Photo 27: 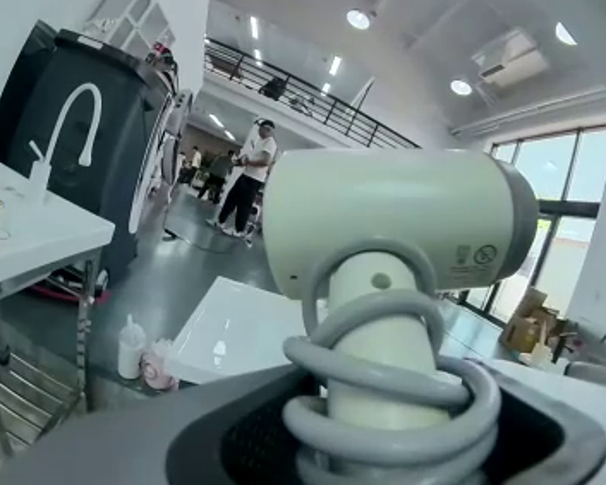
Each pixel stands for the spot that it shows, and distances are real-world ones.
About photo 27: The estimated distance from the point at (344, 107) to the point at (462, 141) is 3.45 meters.
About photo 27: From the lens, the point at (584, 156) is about 2.64 meters away.
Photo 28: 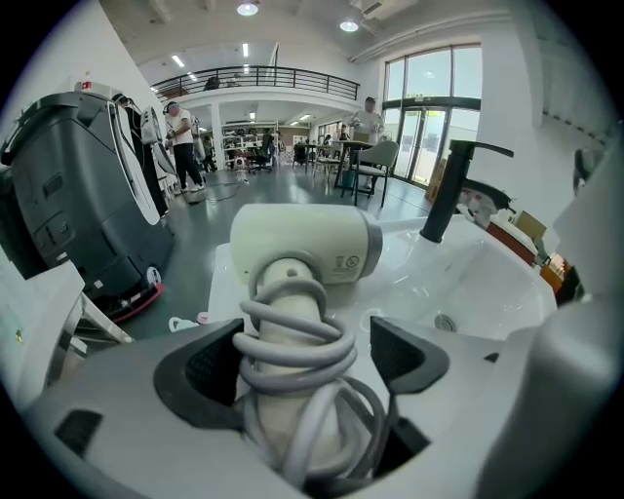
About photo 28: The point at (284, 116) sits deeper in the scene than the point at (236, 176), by 1.67 meters.
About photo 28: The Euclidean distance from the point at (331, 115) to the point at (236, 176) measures 3.95 meters.
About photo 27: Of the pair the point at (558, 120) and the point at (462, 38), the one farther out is the point at (462, 38).
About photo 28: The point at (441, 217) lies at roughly 0.20 meters from the camera.
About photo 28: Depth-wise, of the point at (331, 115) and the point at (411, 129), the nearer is the point at (411, 129).
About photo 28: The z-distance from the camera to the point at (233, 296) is 0.12 meters.
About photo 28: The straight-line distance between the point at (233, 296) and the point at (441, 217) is 0.32 meters.
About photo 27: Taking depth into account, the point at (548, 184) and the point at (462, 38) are 3.75 meters apart.
